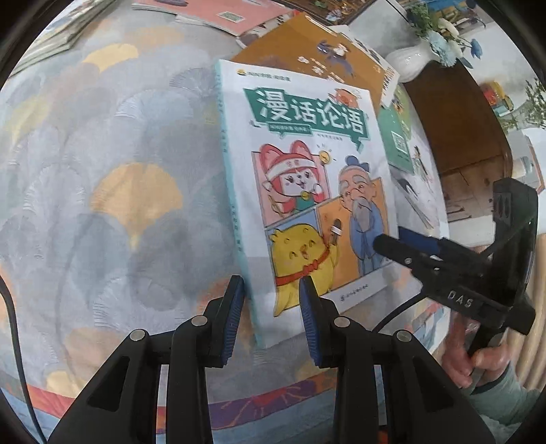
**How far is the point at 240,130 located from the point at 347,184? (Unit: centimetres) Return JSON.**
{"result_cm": 9.6}

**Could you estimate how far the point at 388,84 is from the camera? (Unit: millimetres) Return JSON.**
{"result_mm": 251}

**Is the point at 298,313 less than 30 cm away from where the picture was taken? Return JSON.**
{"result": true}

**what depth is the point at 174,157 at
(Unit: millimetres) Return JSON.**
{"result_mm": 115}

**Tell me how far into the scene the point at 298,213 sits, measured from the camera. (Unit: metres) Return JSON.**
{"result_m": 0.142}

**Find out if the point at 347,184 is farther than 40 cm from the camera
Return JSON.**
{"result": false}

